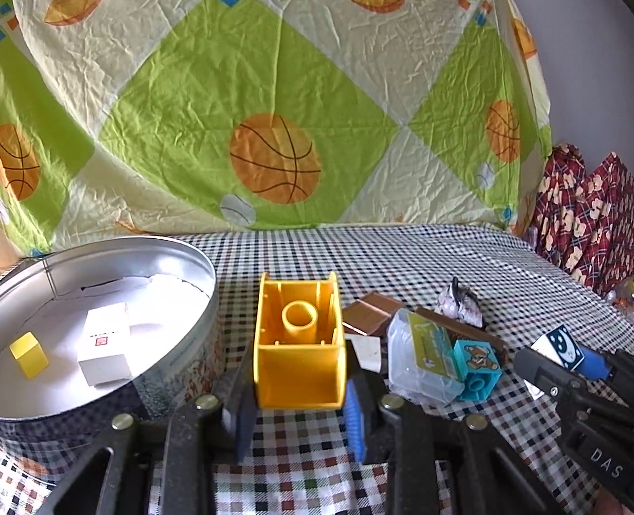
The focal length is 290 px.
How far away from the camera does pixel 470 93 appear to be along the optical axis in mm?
485

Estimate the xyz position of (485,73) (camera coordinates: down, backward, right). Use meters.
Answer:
(-0.438, -0.471, 0.401)

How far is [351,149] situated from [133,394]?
19.00 inches

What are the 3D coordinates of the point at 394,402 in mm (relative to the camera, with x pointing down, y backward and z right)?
(43, -75, 24)

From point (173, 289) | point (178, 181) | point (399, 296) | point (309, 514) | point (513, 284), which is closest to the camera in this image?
point (309, 514)

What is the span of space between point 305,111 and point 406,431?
0.467m

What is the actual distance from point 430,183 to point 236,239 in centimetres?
40.7

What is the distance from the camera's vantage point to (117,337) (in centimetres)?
17.1

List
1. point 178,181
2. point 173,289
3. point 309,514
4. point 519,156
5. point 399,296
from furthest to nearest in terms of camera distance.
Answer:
point 519,156 → point 178,181 → point 399,296 → point 173,289 → point 309,514

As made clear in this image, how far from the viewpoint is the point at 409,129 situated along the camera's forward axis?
491 millimetres

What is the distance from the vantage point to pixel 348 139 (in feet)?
1.540

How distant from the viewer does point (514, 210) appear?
23.52 inches

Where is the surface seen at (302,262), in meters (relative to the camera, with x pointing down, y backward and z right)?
(0.007, -0.398, -0.020)

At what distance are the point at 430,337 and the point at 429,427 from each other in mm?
149

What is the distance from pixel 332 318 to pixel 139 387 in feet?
0.313

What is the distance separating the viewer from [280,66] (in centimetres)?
38.2

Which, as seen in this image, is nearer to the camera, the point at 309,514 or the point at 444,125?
the point at 309,514

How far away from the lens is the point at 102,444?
1.80 inches

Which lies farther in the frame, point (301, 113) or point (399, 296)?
point (301, 113)

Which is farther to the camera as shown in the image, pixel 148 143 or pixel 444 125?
pixel 444 125

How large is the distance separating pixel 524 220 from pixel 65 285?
104.5cm

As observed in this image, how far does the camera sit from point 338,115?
44.6cm

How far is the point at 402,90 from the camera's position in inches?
17.87
